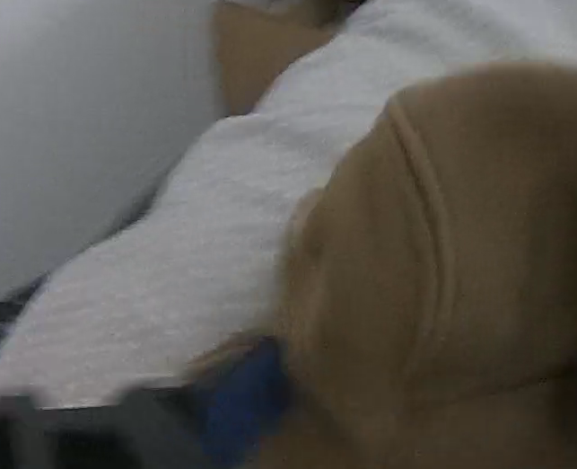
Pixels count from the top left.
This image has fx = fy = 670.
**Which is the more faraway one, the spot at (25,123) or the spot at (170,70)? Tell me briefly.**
The spot at (170,70) is further.

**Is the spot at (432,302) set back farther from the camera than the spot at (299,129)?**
no

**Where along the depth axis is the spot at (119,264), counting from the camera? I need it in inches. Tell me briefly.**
Depth: 7.6 inches.

